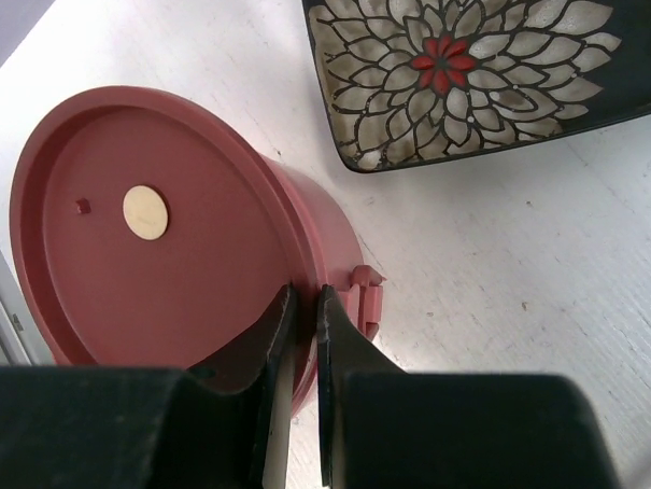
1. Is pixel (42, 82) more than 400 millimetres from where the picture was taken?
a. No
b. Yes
a
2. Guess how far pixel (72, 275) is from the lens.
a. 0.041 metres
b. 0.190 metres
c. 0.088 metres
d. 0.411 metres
b
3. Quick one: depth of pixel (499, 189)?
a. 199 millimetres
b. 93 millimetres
a
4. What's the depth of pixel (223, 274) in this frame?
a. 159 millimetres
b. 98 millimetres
a
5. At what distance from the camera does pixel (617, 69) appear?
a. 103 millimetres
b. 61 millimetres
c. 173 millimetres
c
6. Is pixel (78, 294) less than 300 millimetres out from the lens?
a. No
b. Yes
b
